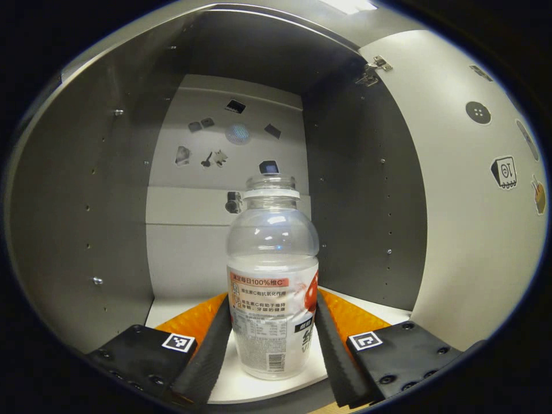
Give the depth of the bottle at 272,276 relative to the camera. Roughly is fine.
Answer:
9 cm from the camera.
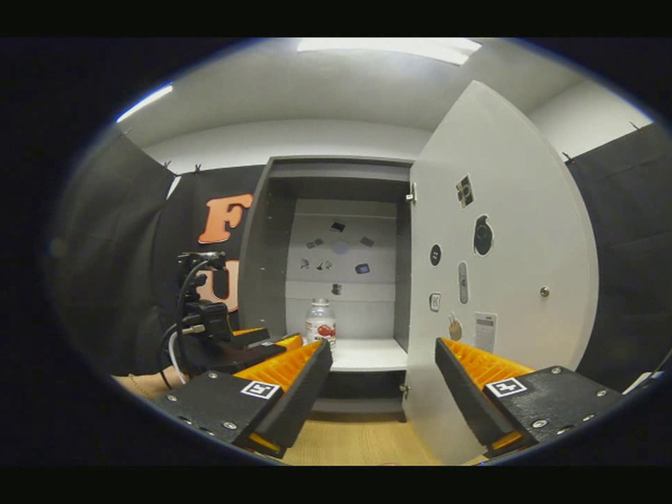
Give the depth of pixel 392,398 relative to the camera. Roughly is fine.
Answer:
48 cm from the camera.
